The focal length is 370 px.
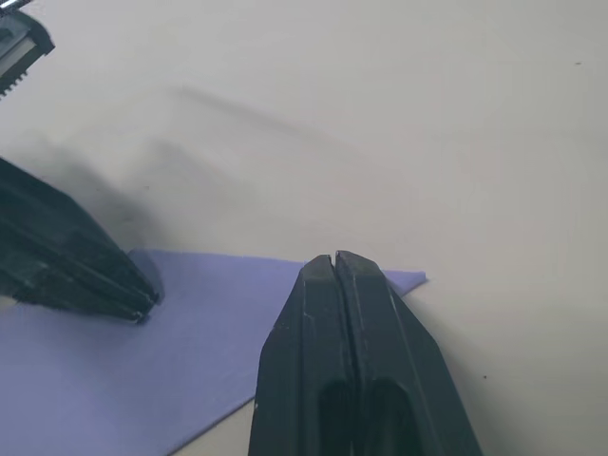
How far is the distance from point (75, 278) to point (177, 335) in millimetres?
31

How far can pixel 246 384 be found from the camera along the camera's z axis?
87 mm

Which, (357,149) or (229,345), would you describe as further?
(357,149)

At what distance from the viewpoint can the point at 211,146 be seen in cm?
14.8

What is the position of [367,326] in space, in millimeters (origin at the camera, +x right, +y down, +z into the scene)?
(11, 17, 64)

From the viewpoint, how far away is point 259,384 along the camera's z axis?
6.1 cm

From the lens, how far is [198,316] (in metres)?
0.102

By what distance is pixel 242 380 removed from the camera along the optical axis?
0.088m

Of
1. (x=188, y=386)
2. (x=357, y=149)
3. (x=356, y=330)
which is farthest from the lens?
(x=357, y=149)

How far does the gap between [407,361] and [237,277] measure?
5.9 cm

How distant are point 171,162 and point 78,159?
4.9 cm

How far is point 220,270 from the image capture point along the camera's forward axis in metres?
0.110

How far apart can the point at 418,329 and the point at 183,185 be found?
0.334 ft

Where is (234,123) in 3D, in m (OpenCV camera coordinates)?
(-0.029, -0.042, 0.153)

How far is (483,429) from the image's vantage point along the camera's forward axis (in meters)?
0.074

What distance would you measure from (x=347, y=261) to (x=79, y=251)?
71 mm

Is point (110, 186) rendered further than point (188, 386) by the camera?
Yes

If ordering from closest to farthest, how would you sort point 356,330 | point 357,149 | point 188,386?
point 356,330 < point 188,386 < point 357,149

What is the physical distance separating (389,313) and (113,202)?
4.60 inches

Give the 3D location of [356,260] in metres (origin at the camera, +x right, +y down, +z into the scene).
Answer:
(0.012, 0.008, 0.085)

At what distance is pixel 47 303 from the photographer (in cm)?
9.7

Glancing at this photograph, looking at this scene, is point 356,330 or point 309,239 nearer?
point 356,330

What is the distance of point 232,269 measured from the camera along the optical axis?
0.357 ft
